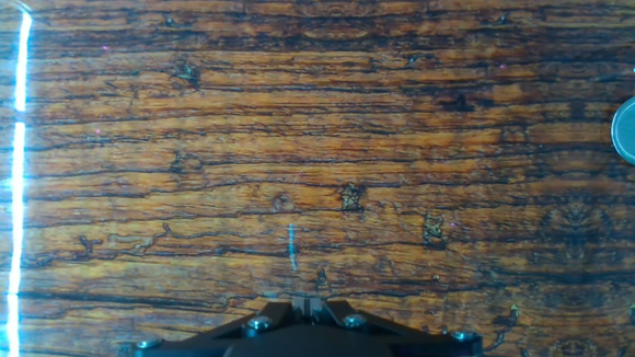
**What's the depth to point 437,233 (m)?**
0.437 metres.

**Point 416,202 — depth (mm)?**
436 millimetres.

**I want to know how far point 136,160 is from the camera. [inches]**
17.0 inches.

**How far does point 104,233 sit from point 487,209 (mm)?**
337 millimetres.

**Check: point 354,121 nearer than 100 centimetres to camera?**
Yes.

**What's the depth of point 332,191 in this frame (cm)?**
43.5 centimetres.

